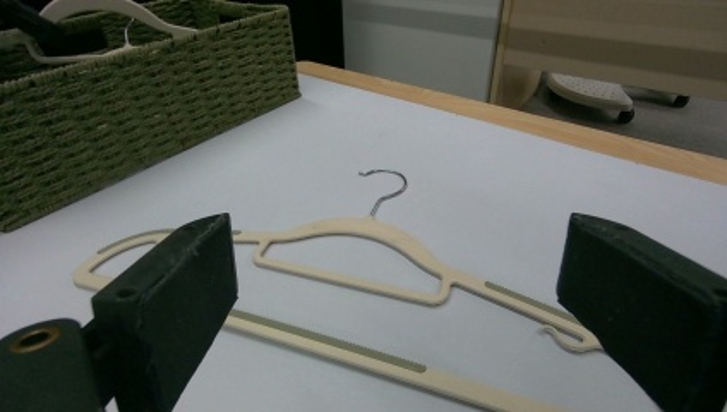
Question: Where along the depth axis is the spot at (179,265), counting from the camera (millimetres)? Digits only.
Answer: 70

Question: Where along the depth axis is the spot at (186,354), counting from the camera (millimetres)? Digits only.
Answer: 72

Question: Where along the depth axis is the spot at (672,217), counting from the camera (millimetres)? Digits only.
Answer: 303

